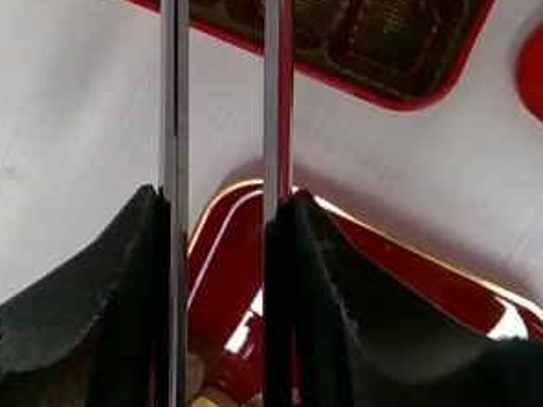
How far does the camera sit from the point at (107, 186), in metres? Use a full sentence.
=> Along the camera's viewing axis, the point at (107, 186) is 0.346 metres out.
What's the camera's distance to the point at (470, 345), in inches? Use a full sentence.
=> The point at (470, 345) is at a depth of 3.0 inches.
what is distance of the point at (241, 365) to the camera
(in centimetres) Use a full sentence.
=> The range from the camera to the point at (241, 365) is 35.2 centimetres.
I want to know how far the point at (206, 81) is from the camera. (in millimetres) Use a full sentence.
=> The estimated depth of the point at (206, 81) from the camera is 328 millimetres.
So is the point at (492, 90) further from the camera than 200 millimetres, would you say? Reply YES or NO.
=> YES.
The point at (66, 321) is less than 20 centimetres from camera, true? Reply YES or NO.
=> YES.
